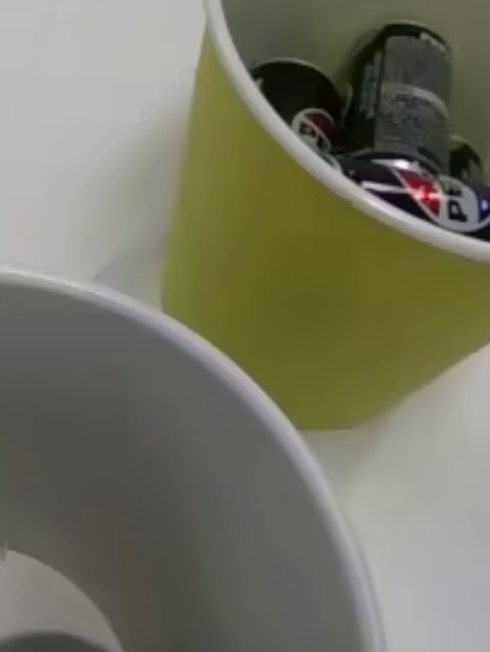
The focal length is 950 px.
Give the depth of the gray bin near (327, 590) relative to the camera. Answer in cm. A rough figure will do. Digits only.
26
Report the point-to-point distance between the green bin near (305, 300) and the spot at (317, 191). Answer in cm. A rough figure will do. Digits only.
7
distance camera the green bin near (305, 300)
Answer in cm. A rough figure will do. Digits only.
38
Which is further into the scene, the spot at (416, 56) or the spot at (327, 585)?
spot at (416, 56)
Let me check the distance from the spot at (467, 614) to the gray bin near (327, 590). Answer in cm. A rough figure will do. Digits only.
25
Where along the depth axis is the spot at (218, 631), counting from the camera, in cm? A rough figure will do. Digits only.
32
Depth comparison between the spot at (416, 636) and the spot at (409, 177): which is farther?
spot at (416, 636)
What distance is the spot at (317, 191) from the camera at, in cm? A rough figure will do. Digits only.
32
